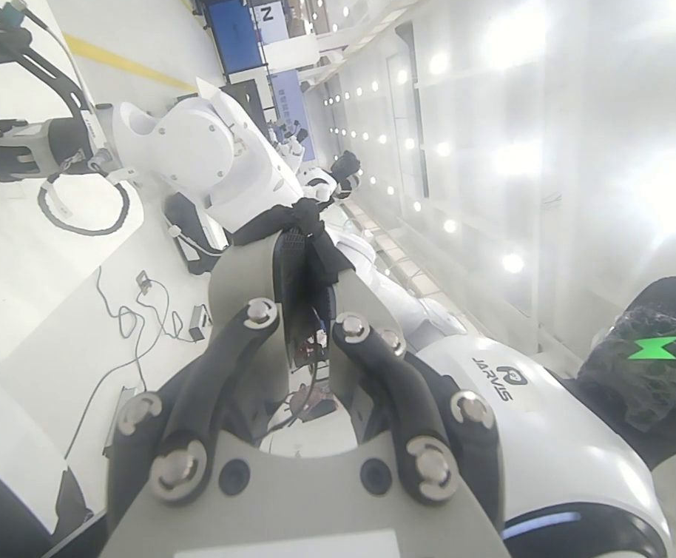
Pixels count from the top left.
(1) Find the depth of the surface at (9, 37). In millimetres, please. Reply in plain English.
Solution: Somewhere near 227 mm.
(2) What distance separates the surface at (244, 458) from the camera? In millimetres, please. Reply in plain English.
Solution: Somewhere near 67 mm.
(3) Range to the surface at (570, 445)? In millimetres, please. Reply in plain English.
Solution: The camera is 408 mm from the surface at (570, 445).
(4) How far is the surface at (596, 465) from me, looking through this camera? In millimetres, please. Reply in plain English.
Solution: Looks like 399 mm.
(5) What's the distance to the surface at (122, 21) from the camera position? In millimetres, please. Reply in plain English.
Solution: Estimated at 2237 mm.
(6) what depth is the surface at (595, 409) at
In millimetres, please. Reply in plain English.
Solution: Depth: 506 mm.
